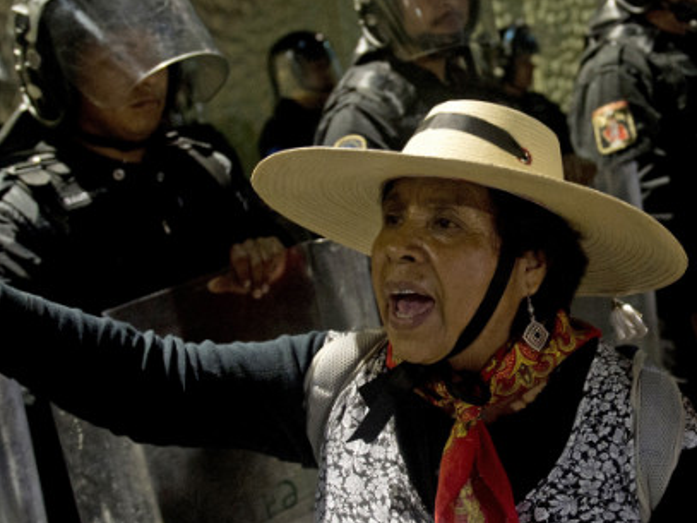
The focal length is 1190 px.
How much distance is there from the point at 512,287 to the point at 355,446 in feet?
1.25

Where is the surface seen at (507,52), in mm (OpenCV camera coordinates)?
(1071, -1404, 7927)

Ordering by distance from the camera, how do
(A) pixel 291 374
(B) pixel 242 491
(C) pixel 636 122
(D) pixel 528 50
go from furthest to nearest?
(D) pixel 528 50 > (C) pixel 636 122 > (B) pixel 242 491 > (A) pixel 291 374

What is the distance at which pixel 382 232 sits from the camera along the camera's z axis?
2063 mm

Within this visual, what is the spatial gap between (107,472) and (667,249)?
1277 mm

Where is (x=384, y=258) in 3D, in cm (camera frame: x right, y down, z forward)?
(6, -1, 202)

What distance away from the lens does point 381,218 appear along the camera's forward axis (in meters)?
2.34

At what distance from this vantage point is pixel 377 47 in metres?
4.18

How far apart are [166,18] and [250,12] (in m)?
5.27

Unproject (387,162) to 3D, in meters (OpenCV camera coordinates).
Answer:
(0.07, -0.16, 1.94)

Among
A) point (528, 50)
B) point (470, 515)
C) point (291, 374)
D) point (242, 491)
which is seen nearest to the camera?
point (470, 515)

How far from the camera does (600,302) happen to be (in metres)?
3.64

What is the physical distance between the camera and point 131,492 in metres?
2.61

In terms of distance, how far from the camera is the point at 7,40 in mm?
6901

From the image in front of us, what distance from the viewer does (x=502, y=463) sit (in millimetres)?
1877

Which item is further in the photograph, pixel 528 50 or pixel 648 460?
pixel 528 50

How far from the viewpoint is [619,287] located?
7.54 feet

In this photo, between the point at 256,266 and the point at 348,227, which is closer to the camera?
the point at 348,227

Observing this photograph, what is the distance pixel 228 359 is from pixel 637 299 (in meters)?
2.15

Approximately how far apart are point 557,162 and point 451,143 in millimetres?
245

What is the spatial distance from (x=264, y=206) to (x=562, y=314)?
5.01 ft

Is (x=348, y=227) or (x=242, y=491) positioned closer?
(x=348, y=227)

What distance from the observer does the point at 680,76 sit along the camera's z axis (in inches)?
173
